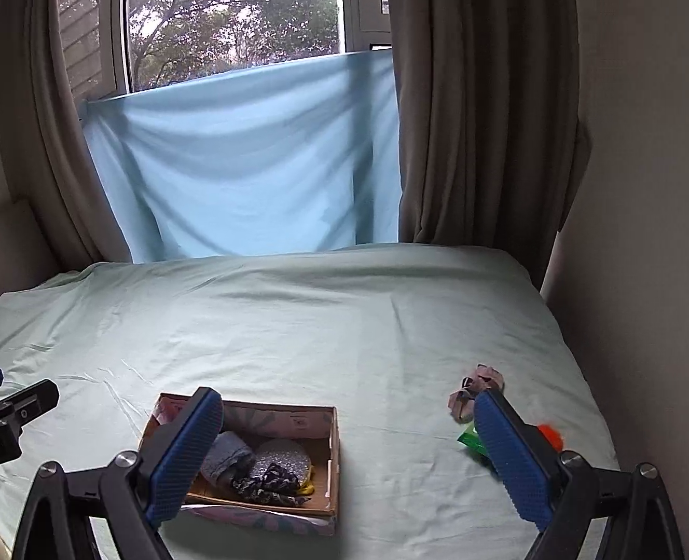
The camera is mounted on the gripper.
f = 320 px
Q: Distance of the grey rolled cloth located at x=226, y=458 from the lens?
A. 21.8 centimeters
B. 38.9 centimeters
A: B
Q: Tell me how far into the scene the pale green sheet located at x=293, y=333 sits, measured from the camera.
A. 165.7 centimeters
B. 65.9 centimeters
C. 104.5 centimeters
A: B
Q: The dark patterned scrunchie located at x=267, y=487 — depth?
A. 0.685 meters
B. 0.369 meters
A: B
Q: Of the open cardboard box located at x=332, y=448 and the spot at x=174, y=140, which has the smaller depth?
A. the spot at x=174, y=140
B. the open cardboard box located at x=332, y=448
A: B
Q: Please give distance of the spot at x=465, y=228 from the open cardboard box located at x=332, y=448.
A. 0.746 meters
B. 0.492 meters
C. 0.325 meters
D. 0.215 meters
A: A
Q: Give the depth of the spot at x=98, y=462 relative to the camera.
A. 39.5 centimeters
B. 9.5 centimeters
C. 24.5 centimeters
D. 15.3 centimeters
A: A
